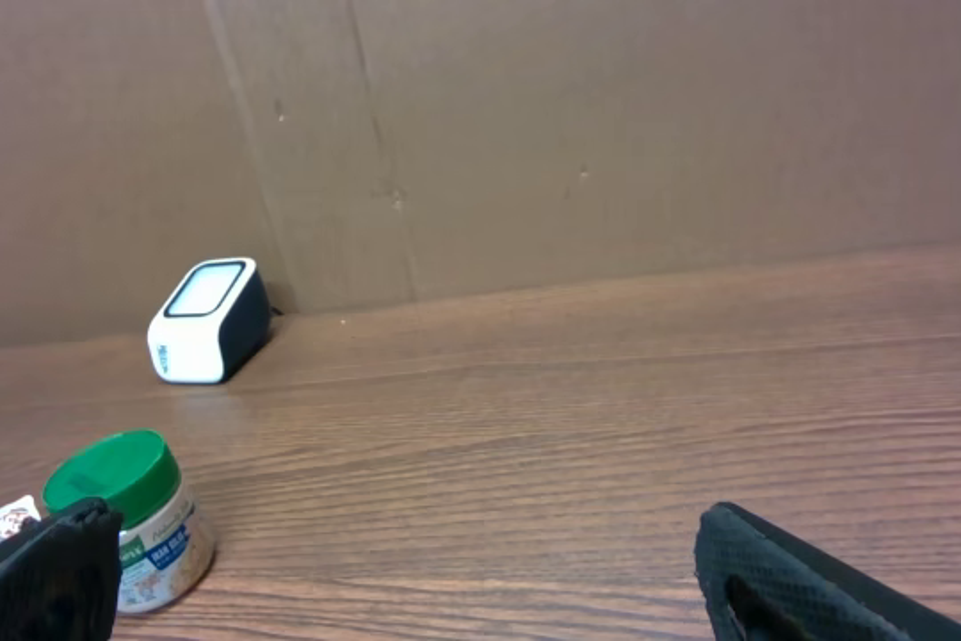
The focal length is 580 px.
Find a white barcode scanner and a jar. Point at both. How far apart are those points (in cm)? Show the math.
White barcode scanner: pixel (207, 332), depth ≈ 55.2 cm
Jar: pixel (125, 470), depth ≈ 31.3 cm
Gap in the image plane ≈ 8.2 cm
Depth gap = 55.2 - 31.3 = 23.9 cm
Straight-line distance = sqrt(gap in the image plane^2 + depth gap^2) = sqrt(8.2^2 + 23.9^2) = 25.3 cm
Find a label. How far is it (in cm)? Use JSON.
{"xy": [164, 545], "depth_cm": 31.8}
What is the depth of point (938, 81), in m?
0.480
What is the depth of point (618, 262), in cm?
60.2
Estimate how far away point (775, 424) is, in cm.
36.5
